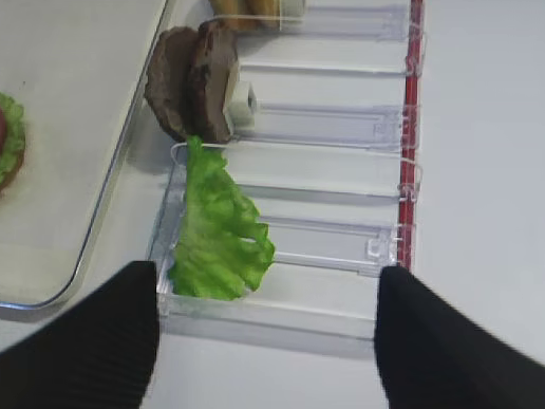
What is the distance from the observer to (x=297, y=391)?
0.334 metres

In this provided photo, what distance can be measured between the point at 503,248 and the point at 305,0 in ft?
0.836

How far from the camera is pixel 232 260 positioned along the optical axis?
324mm

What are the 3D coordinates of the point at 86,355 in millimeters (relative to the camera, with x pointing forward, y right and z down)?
(83, -29, 24)

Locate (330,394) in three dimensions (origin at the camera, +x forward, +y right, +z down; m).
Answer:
(0.330, 0.036, 0.119)

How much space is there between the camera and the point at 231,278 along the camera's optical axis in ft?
1.092

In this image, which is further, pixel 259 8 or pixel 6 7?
pixel 6 7

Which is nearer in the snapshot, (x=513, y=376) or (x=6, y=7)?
(x=513, y=376)

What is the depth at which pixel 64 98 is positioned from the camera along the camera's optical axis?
0.459m

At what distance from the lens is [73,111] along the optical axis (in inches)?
17.77

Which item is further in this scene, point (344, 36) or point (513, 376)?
point (344, 36)

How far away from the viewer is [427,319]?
3.76 inches

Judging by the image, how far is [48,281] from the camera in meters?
0.387

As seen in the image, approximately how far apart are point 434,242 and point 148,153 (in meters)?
0.235

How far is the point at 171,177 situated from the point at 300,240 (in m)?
0.118

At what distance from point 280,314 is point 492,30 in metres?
0.297

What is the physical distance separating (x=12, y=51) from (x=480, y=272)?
456 mm

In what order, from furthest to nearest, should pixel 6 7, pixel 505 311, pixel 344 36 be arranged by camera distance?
pixel 6 7 → pixel 344 36 → pixel 505 311

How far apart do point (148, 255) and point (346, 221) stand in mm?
149

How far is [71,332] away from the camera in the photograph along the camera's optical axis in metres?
0.084

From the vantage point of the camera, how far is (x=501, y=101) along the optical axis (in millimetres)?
402

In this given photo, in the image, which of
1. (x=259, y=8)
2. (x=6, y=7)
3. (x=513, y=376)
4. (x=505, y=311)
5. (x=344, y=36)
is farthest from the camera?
(x=6, y=7)

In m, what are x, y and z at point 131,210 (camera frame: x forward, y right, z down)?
(0.404, -0.110, 0.005)
